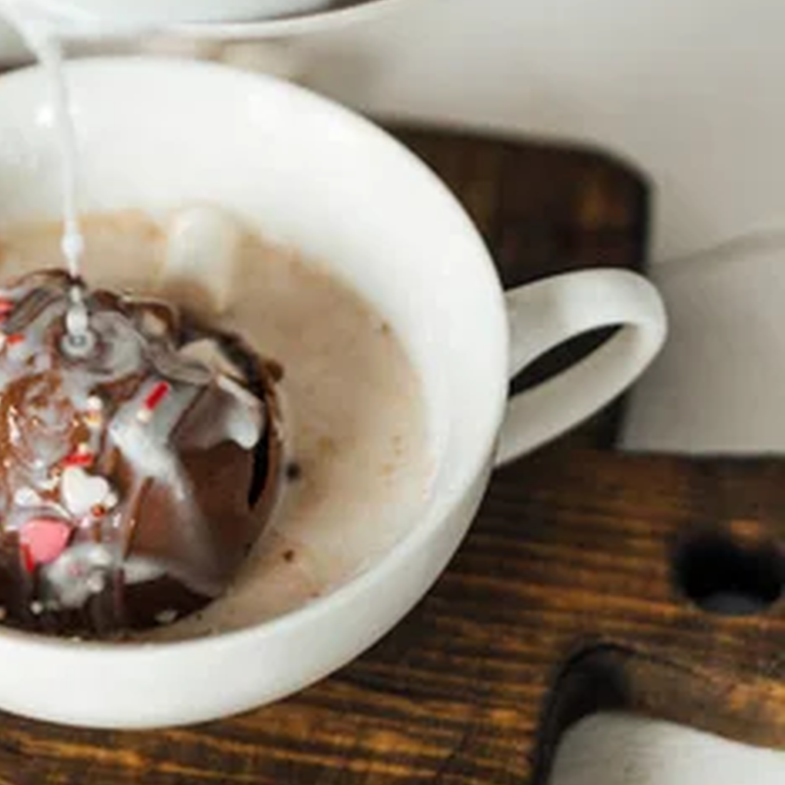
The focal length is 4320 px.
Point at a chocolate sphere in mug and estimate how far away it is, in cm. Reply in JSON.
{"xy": [82, 457], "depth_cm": 61.9}
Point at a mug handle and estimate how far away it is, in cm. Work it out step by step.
Pixel: (595, 370)
Endpoints: (498, 464), (635, 273)
Apparent size = √((635 - 498)² + (464 - 273)²) = 235 px
Physical size ≈ 3.4 cm
Depth = focal length · physical size / apparent size = 4320 · 3.4 / 235 = 62.5 cm
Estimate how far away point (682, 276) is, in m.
0.702
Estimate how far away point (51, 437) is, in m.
0.621
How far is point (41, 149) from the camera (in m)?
0.663
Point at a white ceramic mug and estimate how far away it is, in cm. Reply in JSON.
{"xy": [169, 169], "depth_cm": 66.8}
